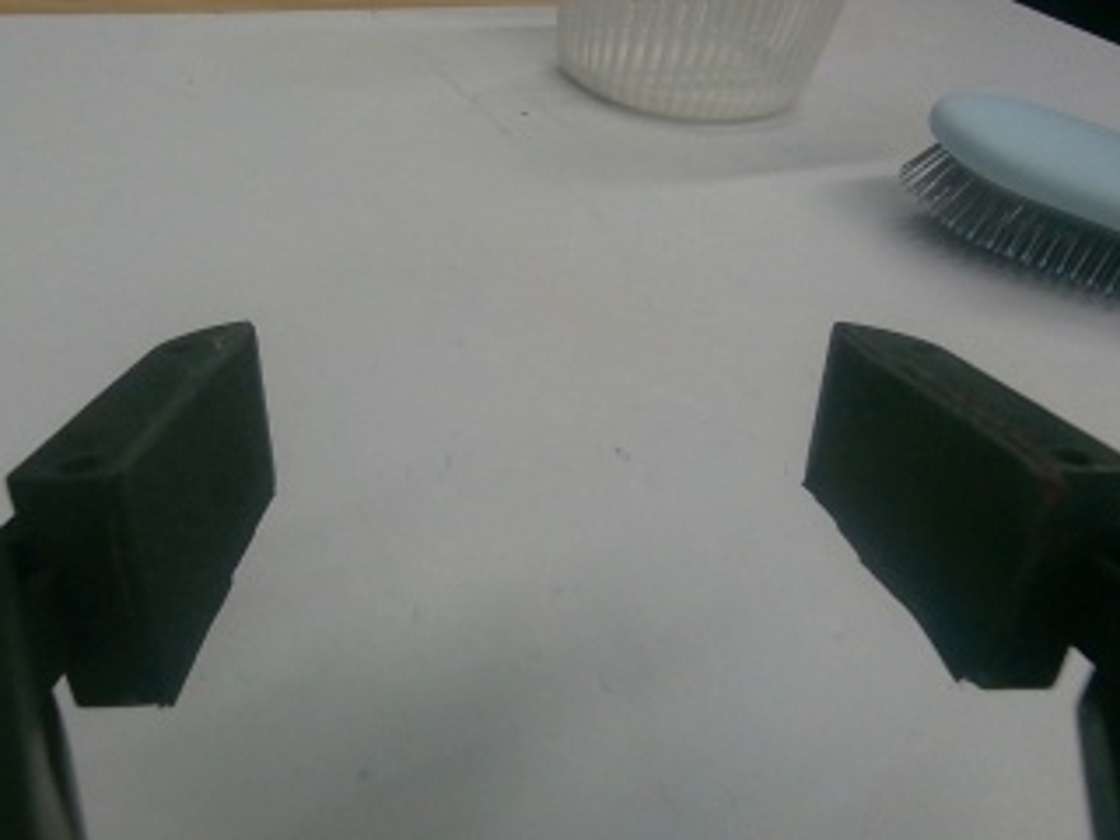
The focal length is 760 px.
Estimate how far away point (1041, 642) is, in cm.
7.6
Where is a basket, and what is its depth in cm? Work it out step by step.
Position in the image: (698, 54)
Opposite edges: (558, 61), (817, 61)
Span in pixels = 817 - 558 = 259 px
Real span ≈ 11.8 cm
Depth = focal length · real span / span in pixels = 760 · 11.8 / 259 = 34.6 cm
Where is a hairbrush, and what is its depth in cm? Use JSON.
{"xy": [1076, 180], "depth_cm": 26.8}
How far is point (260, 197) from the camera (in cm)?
24.4
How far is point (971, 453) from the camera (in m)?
0.079
